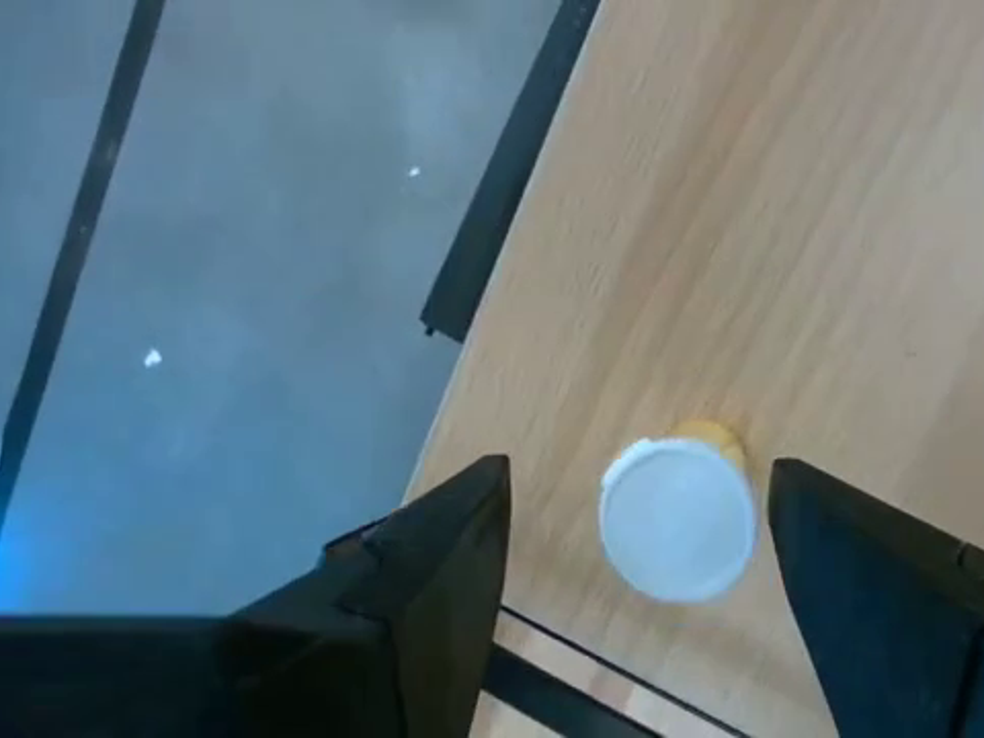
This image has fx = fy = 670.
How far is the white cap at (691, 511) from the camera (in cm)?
11.0
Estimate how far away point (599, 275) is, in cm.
17.2
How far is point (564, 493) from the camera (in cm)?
17.6
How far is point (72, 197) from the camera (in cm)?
97.2
